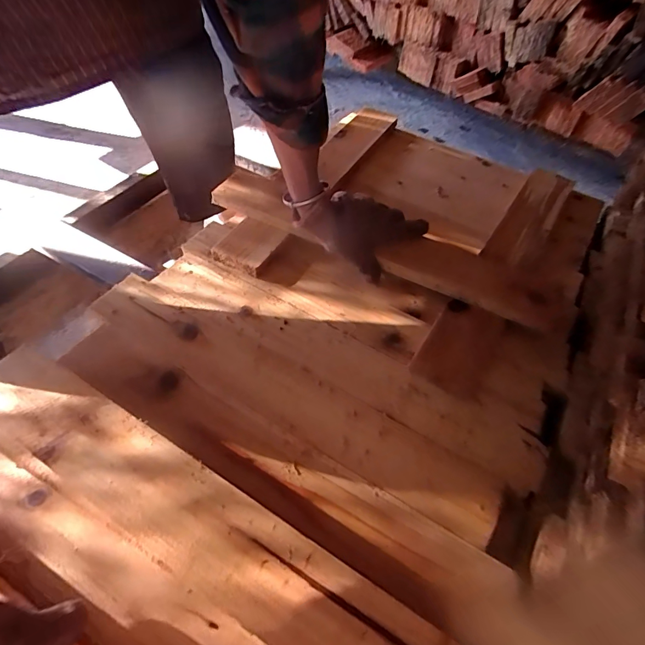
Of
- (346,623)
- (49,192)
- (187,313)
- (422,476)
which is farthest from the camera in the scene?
(49,192)

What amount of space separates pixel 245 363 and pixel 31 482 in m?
0.223

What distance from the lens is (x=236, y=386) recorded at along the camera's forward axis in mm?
447

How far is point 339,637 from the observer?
28.5cm

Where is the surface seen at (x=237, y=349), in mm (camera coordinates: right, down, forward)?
(-99, 31, 473)

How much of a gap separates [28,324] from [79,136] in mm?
700

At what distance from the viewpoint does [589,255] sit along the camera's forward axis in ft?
2.045

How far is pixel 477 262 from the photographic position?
1.815 feet

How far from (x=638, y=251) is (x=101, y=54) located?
0.649m

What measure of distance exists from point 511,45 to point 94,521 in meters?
1.135

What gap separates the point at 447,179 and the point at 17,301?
841mm

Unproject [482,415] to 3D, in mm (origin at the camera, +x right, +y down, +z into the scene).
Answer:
(176, 102, 446)

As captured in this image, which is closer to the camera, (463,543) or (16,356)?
(463,543)

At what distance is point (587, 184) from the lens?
120.4 cm

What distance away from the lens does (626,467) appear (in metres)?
0.303

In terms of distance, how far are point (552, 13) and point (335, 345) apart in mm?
862

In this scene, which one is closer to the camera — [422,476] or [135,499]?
[135,499]

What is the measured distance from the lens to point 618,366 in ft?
1.197

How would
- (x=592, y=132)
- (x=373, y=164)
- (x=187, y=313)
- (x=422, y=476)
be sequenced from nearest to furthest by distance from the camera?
(x=422, y=476), (x=187, y=313), (x=373, y=164), (x=592, y=132)

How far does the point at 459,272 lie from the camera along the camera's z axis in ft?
1.737

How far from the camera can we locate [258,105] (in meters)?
0.377

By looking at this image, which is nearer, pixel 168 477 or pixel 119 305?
pixel 168 477

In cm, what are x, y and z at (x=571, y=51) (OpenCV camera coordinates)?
(51.9, -56.4, 84.6)
